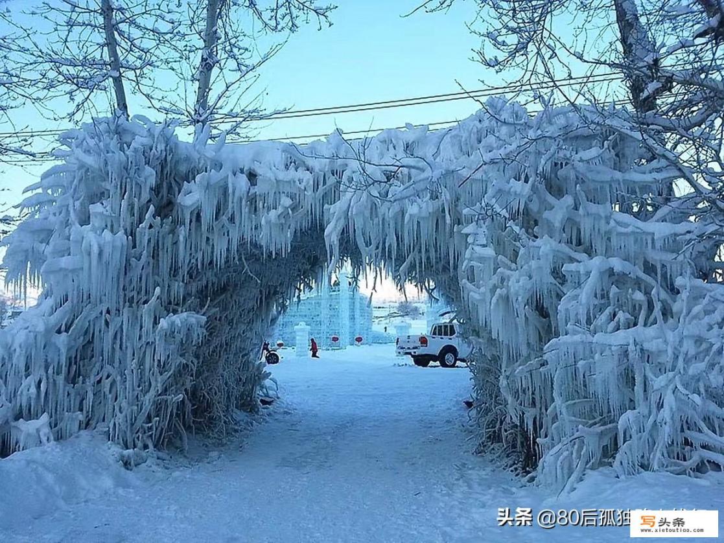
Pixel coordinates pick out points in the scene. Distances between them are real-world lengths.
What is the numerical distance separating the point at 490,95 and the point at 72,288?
478 centimetres

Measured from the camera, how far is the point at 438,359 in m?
19.5

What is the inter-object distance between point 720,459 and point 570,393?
1233 millimetres

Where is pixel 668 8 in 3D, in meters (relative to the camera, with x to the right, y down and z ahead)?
(2.66, -2.29, 4.94)

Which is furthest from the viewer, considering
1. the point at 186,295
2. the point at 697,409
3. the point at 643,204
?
the point at 186,295

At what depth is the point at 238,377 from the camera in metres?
9.11

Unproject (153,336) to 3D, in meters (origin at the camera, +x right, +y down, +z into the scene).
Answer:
(-2.26, 0.71, 6.17)

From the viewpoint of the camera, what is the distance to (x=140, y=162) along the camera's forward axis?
6148 millimetres

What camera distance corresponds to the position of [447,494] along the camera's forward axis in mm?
5332

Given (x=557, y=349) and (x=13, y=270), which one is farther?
(x=13, y=270)

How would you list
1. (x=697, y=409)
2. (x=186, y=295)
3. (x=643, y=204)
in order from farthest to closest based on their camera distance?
(x=186, y=295) → (x=643, y=204) → (x=697, y=409)

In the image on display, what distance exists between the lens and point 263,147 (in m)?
6.50

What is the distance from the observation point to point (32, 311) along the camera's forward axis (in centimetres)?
610

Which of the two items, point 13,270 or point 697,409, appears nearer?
point 697,409

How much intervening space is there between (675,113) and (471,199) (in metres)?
2.00

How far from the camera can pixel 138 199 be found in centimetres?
619

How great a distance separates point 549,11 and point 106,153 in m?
4.63

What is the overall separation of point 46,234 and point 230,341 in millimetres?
2684

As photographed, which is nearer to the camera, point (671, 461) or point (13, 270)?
point (671, 461)

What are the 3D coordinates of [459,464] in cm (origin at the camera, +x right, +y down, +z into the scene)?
(112, 222, 653)

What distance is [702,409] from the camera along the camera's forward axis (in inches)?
172

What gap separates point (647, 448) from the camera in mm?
4531

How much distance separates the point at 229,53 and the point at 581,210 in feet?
25.6
